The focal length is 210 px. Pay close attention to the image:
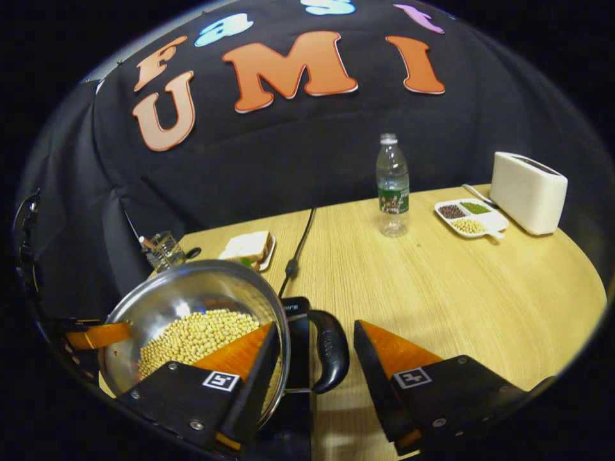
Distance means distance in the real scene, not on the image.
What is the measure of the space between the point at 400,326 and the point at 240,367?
0.21m

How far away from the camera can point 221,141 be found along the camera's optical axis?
513 mm

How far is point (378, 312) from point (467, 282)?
0.15 m

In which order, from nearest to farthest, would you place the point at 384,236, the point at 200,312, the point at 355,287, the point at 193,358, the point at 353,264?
1. the point at 193,358
2. the point at 200,312
3. the point at 355,287
4. the point at 353,264
5. the point at 384,236

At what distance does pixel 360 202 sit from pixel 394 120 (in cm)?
30.1

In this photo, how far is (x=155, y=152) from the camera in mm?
508

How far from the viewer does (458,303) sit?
0.684 ft

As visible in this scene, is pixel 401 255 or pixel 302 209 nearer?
pixel 401 255

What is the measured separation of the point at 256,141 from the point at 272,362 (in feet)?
1.90

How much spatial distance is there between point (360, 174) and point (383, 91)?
1.005 feet

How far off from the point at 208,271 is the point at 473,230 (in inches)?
17.46

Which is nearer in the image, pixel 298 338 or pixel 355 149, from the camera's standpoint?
pixel 298 338

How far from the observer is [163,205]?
62.9cm

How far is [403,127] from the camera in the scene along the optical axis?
482 mm

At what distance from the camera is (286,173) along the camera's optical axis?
1.902ft

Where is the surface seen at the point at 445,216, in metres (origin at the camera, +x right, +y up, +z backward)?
(0.299, 0.036, -0.371)

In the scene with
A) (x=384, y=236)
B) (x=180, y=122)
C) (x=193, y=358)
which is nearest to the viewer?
(x=193, y=358)

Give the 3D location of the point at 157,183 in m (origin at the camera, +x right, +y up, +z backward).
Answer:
(-0.548, 0.198, -0.578)

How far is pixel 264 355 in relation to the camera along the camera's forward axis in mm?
94

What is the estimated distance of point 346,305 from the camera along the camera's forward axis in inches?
10.62

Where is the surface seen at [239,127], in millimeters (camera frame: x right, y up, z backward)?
(-194, 332, -492)

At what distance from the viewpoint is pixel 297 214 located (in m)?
0.55

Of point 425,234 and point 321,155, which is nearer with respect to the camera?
point 425,234
